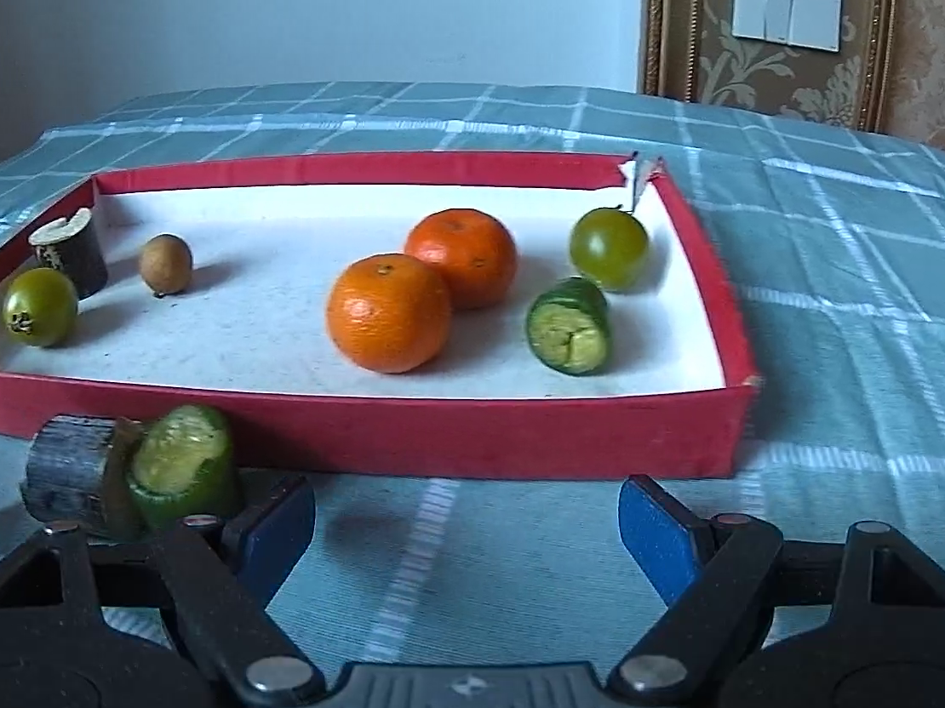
Question: i wonder if the cut green fruit at (566, 322) is wider than 50 mm
Answer: no

Question: Checking: how far is the red tray from my camera right now? Roughly is fine. Use a full sentence.
Answer: The distance from the camera to the red tray is 169 mm.

Question: What's the range from the camera to the cut green fruit at (566, 322)? Roughly is fine. Use a full sentence.
Answer: The estimated depth of the cut green fruit at (566, 322) from the camera is 211 mm.

